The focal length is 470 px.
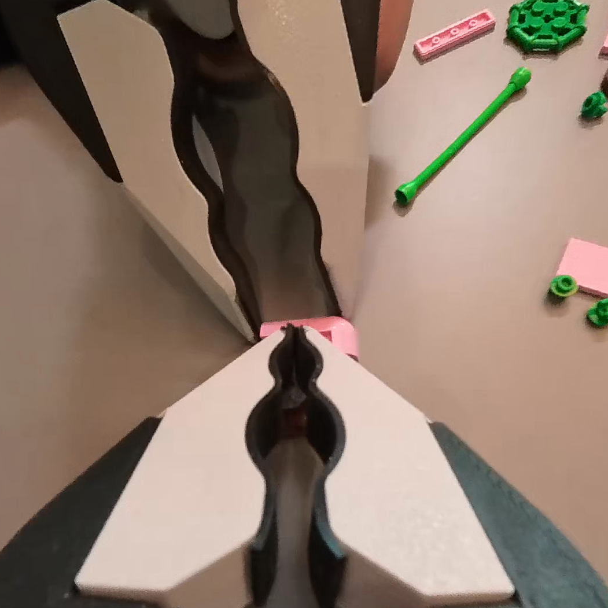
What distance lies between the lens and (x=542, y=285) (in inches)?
6.26

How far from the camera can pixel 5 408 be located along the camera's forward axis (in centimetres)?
17.0

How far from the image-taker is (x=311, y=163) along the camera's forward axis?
5.39 inches

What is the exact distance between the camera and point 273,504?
0.237ft

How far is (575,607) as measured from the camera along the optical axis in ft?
0.187

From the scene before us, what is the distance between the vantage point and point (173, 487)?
75mm

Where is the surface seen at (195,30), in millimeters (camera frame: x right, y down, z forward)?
(-34, -81, 157)

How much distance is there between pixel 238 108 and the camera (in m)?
0.215

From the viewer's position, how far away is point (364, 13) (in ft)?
0.414

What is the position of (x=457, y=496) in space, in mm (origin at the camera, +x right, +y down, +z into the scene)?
(26, 33, 75)

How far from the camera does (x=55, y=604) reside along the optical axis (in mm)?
56
